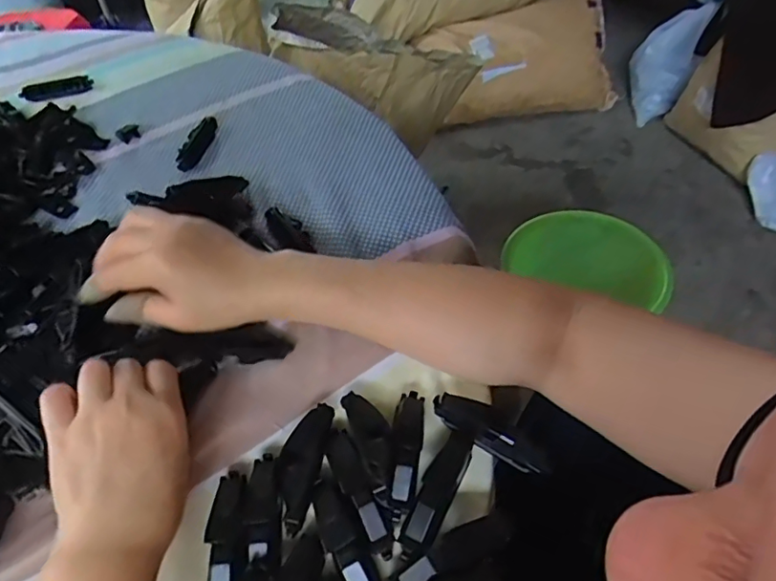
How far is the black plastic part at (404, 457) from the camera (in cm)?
34.4
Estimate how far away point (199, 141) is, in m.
0.575
